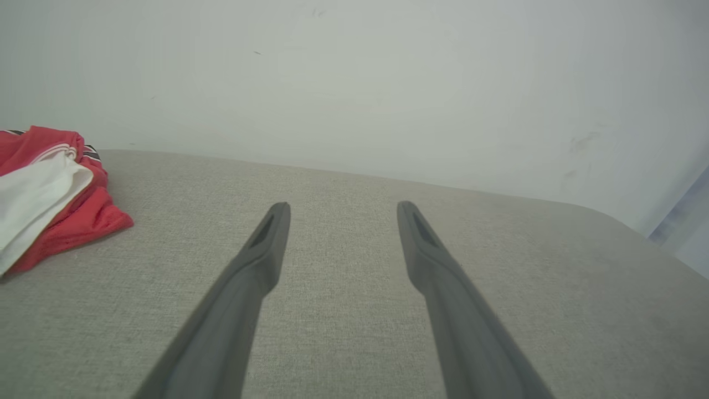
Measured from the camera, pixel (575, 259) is 36 cm away.
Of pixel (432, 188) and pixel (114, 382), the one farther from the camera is pixel (432, 188).
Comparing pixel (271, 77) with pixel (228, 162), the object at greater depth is pixel (271, 77).
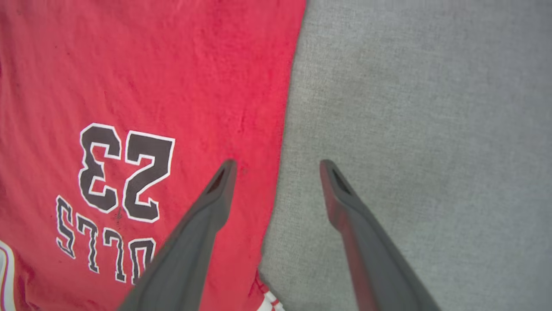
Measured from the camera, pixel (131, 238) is 20 cm away.
